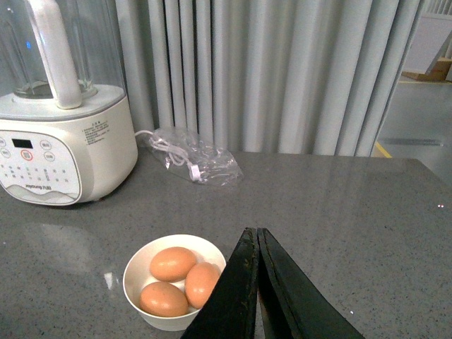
Input: Tell me: right or left, which way does the bowl @ (138, 277) have to move to be centred across the width of the photo?
(A) right
(B) left
Output: (A)
Input: From what you can see, is the smooth orange-brown oval egg @ (162, 299) narrow enough to fit between fingers opened to 10 cm?
(A) Yes
(B) No
Output: (A)
